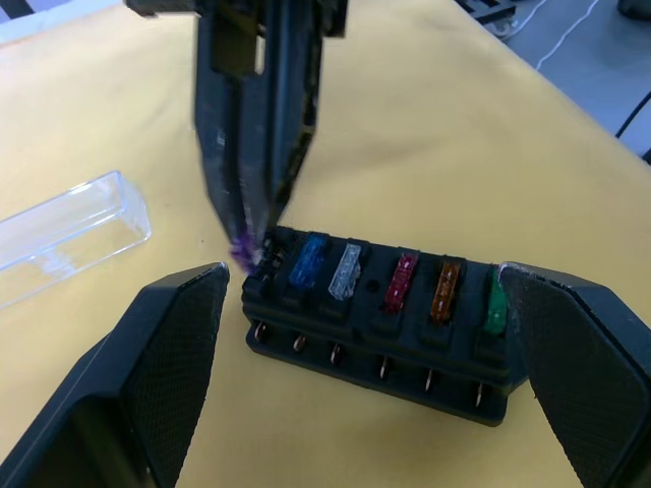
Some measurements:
In this image, which is closer: the spot at column 18, row 41 or the spot at column 633, row 331?
A) the spot at column 18, row 41
B) the spot at column 633, row 331
Answer:
B
I wonder if the spot at column 422, row 438 is further away from the camera than the spot at column 209, row 303.
A) No
B) Yes
Answer:
B
How much distance separates the camera from the spot at column 249, row 138?
A) 239 mm
B) 78 mm
C) 113 mm
D) 165 mm
Answer:
C
i need the depth for the spot at column 495, row 357
A) 31 mm
B) 48 mm
C) 73 mm
D) 112 mm
Answer:
D
What's the range from the camera to the spot at column 271, row 187?
A) 87 mm
B) 252 mm
C) 176 mm
D) 124 mm
Answer:
D
Tell me the distance between the spot at column 18, row 41 and the spot at column 633, row 331.
A) 1348 mm
B) 899 mm
C) 600 mm
D) 400 mm
Answer:
C
